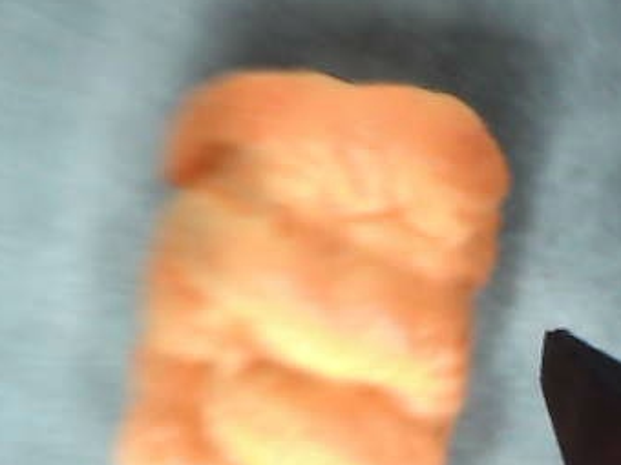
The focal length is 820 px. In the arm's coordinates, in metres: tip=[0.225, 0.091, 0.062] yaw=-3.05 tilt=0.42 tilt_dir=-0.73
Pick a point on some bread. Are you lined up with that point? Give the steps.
Bread: pixel (305, 338)
Going straight down, the gripper lands at: (250, 352)
Error right in the image ≈ 0.009 m
Error up in the image ≈ 0.003 m
Image right, in the arm's axes = (cos(yaw), sin(yaw)) = (cos(-3.05), sin(-3.05)) = (-0.996, -0.091)
Image up, in the arm's axes = (-sin(yaw), cos(yaw)) = (0.091, -0.996)
Move = error right * image right + error up * image up = 0.009 * (-0.996, -0.091) + 0.003 * (0.091, -0.996) = (-0.009, -0.004) m
Target = tip + move = (0.225, 0.091) + (-0.009, -0.004) = (0.216, 0.087) m
Distance to move = sqrt((-0.009)^2 + (-0.004)^2) = 0.010 m
Lined up (within 0.02 m)? 0.010 < 0.02, so yes
